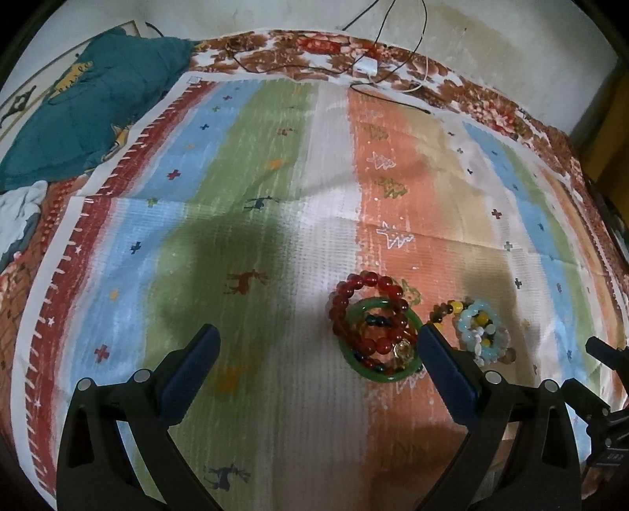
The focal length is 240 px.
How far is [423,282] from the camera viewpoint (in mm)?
223

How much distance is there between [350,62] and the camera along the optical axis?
0.525m

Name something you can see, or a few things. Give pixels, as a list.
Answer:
- pale blue bead bracelet (482,336)
- red bead bracelet (368,281)
- green bangle (356,364)

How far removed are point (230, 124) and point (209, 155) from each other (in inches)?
3.30

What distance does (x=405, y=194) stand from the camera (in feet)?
0.914

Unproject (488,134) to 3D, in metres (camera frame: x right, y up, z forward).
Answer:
(0.463, 0.342, 0.474)

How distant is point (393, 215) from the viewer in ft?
0.855

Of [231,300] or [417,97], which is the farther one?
[417,97]

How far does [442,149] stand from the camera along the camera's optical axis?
0.370m

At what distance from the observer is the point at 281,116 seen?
1.115 ft

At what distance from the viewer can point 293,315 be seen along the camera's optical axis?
0.191m

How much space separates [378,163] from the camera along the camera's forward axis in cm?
31.1

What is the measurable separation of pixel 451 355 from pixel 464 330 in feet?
0.493

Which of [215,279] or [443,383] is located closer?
[443,383]

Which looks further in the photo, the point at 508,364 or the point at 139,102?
the point at 139,102

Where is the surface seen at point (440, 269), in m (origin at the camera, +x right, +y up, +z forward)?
(0.129, -0.011, 0.234)

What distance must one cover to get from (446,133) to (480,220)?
24.8 cm

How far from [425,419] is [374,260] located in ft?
0.512
